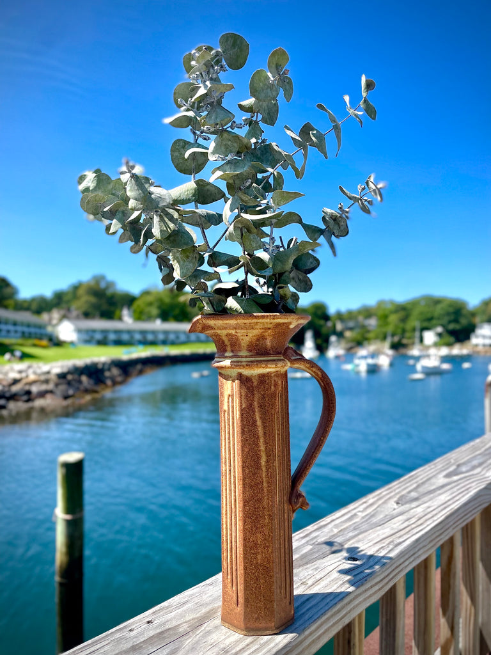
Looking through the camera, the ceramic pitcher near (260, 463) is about 61.4 cm away.
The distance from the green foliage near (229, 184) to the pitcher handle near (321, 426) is 26.0 cm.
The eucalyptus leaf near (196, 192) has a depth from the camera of 58.1 cm.
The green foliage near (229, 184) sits 61.1 cm from the camera.
